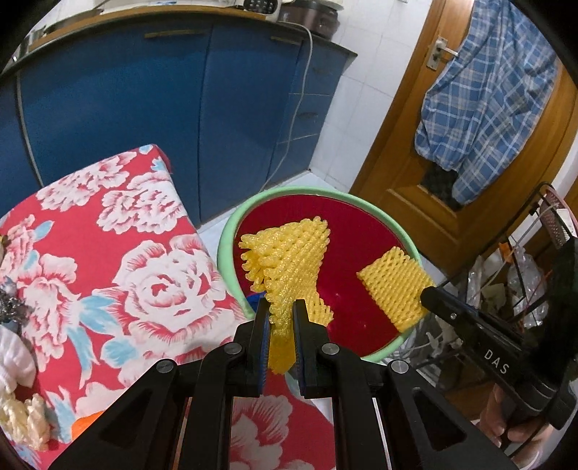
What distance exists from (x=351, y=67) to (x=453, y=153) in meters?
0.627

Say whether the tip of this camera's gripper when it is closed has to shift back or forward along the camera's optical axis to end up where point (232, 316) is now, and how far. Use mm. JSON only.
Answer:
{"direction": "forward", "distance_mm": 26}

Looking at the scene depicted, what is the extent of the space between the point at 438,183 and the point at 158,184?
3.527 ft

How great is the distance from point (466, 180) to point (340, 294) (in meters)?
0.819

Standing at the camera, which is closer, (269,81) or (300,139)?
(269,81)

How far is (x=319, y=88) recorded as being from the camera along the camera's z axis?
809 millimetres

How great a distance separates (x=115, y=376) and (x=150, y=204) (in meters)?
0.172

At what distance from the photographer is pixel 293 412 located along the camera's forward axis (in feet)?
0.395

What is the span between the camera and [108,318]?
126mm

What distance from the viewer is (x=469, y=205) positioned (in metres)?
0.757

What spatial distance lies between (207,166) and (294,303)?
0.683 meters

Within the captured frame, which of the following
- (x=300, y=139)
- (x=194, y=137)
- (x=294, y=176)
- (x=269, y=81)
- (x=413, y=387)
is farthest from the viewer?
(x=294, y=176)

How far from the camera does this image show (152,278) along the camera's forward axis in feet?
0.519

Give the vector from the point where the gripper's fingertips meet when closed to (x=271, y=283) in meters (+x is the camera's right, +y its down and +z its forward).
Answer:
(-0.006, -0.017, -0.022)

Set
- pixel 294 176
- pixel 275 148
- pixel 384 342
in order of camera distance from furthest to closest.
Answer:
pixel 294 176 → pixel 275 148 → pixel 384 342

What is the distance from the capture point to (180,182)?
623 mm

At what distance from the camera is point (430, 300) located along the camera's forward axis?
15.2cm

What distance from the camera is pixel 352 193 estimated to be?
117.3 centimetres

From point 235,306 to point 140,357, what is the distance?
0.084 meters

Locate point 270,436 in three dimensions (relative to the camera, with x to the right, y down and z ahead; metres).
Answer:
(-0.009, 0.124, 0.107)

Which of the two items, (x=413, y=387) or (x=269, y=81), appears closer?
(x=413, y=387)

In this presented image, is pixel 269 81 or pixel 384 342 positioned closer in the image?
pixel 384 342

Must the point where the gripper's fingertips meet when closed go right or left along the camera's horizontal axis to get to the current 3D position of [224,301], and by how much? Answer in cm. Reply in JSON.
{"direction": "left", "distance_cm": 4.5}

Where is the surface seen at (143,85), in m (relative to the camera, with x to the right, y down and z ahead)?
(-0.310, -0.356, 0.321)

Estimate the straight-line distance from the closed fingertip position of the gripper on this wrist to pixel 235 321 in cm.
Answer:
4.7

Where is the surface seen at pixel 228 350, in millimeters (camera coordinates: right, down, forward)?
(-20, 37, 73)

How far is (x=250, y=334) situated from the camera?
0.281 feet
